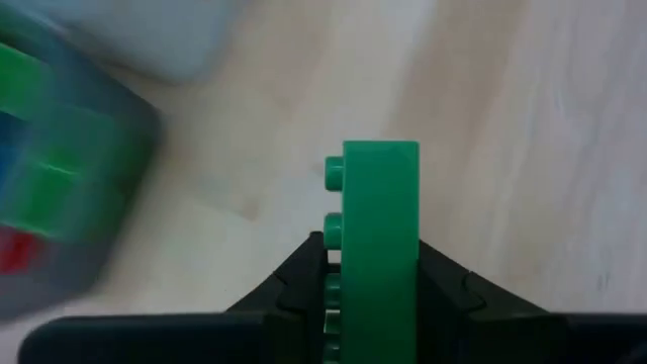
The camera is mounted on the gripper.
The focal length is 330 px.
Q1. How far does the camera sit from the spot at pixel (372, 24) in cm? Digits only.
A1. 18.4

Q2. Nearer to camera: the bin at pixel (61, 203), or the spot at pixel (350, 168)?
A2. spot at pixel (350, 168)

Q3. Report the depth value at the spot at pixel (109, 246). Report lengths in cm. Digits only.
A3. 18.0

Q4. Under 20 centimeters from the camera, the spot at pixel (65, 156)? Write 1 for yes and 0 for no.
A4. 1

